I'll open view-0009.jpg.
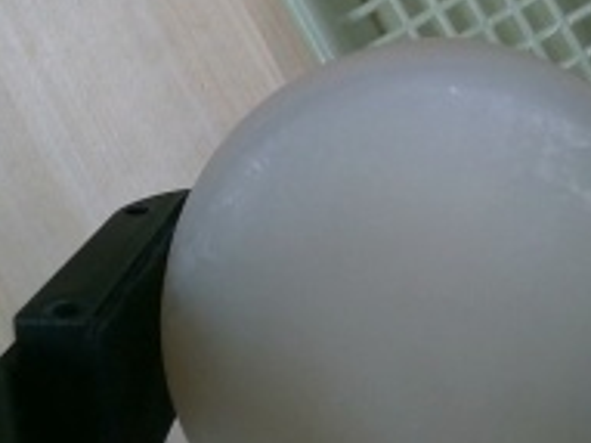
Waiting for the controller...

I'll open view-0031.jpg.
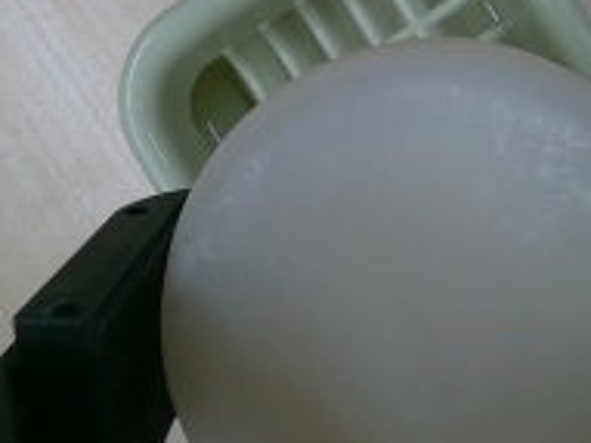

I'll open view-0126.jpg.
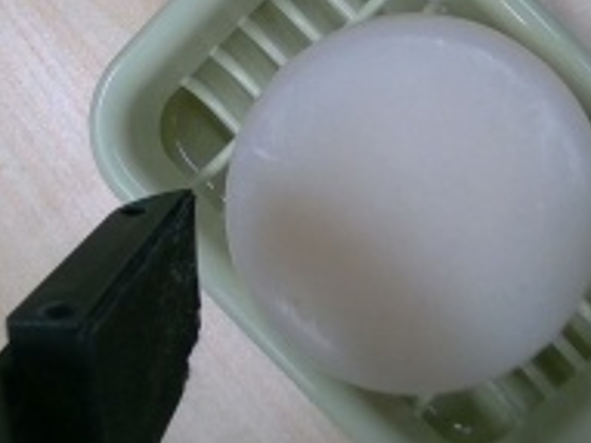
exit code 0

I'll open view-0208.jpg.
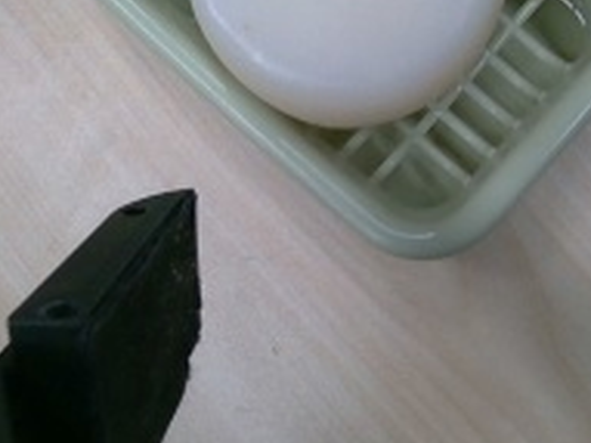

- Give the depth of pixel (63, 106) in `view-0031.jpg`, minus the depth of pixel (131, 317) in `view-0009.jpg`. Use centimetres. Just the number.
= 8.9
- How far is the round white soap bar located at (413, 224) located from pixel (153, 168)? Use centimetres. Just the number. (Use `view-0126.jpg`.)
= 5.9
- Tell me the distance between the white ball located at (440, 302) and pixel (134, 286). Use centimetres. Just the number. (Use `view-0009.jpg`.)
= 3.4
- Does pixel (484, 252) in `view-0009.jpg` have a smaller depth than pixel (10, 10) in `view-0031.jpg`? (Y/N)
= Y.
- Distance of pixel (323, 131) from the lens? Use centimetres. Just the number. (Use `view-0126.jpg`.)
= 11.2
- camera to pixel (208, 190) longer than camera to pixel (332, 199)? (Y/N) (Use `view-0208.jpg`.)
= Y.
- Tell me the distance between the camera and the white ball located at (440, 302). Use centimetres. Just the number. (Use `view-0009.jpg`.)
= 7.2
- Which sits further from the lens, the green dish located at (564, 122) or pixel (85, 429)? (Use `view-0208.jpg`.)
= green dish located at (564, 122)
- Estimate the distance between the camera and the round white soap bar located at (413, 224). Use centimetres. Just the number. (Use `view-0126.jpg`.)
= 11.0
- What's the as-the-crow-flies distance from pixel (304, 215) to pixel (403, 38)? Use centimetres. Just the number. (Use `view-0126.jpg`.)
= 3.4
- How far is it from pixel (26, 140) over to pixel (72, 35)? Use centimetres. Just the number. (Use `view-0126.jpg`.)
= 2.9
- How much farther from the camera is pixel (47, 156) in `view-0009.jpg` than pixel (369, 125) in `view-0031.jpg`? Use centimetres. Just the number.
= 13.6
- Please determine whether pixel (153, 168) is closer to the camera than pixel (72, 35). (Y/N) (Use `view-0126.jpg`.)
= Y.
